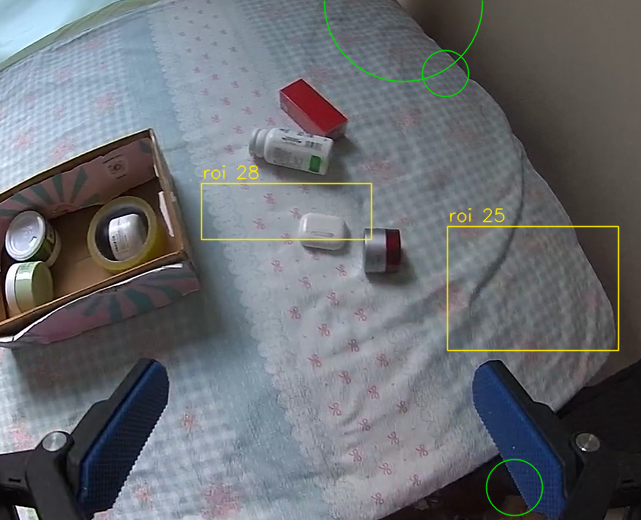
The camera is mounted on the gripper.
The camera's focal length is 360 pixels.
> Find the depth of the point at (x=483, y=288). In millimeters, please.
430mm
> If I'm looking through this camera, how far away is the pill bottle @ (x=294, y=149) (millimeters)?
435mm
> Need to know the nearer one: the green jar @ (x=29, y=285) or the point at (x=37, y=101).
The green jar @ (x=29, y=285)
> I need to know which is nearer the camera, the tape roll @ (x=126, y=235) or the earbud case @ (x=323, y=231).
The tape roll
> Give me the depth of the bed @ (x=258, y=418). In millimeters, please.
364mm
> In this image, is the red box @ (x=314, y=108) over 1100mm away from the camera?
Nope
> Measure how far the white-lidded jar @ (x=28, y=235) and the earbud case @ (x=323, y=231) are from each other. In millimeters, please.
383mm
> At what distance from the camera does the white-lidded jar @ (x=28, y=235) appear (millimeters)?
347mm
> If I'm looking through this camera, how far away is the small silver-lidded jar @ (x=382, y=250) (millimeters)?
399mm
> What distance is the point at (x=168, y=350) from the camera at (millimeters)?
382mm
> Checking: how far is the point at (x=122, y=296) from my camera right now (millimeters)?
335mm
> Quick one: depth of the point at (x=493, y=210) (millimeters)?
476mm
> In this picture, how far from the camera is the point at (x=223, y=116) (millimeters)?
485mm
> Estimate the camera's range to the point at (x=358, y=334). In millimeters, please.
407mm
